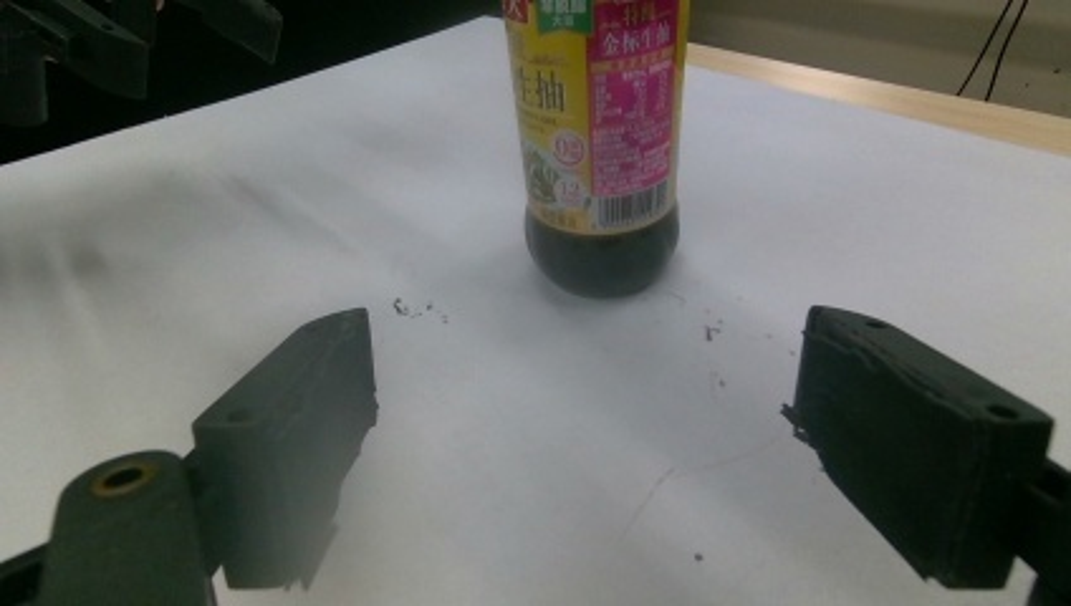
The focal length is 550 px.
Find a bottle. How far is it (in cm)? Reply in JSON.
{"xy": [597, 49], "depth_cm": 16.3}
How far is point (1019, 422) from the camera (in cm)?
6.3
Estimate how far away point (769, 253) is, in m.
0.24
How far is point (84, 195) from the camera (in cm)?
36.1
